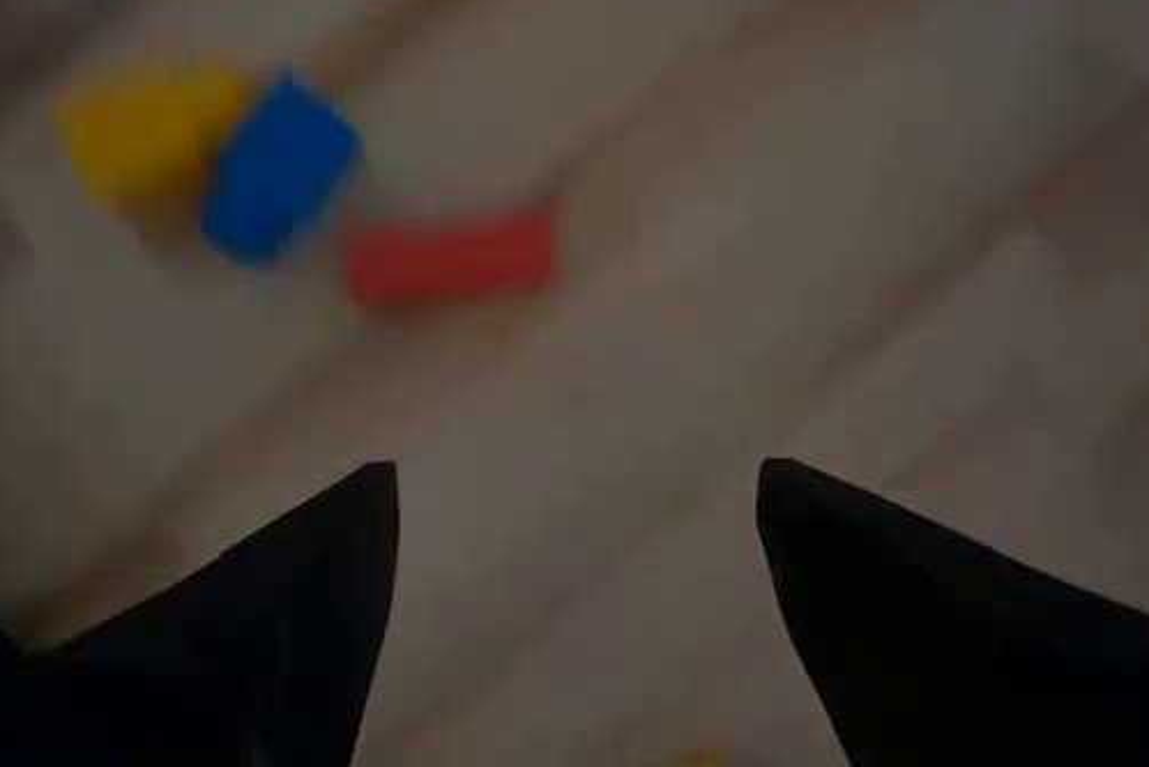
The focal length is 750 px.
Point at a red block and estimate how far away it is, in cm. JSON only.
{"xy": [417, 263], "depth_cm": 26.6}
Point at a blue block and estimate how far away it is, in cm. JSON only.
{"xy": [291, 155], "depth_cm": 24.2}
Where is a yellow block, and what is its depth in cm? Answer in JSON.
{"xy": [148, 123], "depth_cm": 23.7}
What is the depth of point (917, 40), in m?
0.30
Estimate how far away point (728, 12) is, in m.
0.29
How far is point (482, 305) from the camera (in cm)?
28.5
